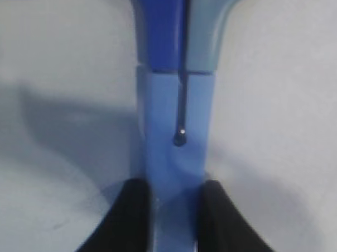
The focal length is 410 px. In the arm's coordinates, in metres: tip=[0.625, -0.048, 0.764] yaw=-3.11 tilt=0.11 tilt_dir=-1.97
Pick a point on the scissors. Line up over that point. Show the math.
Scissors: pixel (181, 42)
Where the gripper would land: (172, 210)
Error right in the image ≈ 0.002 m
Error up in the image ≈ 0.050 m
Image right, in the arm's axes = (cos(yaw), sin(yaw)) = (cos(-3.11), sin(-3.11)) = (-1.000, -0.032)
Image up, in the arm's axes = (-sin(yaw), cos(yaw)) = (0.032, -1.000)
Move = error right * image right + error up * image up = 0.002 * (-1.000, -0.032) + 0.050 * (0.032, -1.000) = (0.000, -0.050) m
Target = tip + move = (0.625, -0.048) + (0.000, -0.050) = (0.625, -0.098) m
Length of the move = sqrt(0.000^2 + (-0.050)^2) = 0.050 m
Lined up to begin with (within 0.02 m)? 0.050 >= 0.02, so no
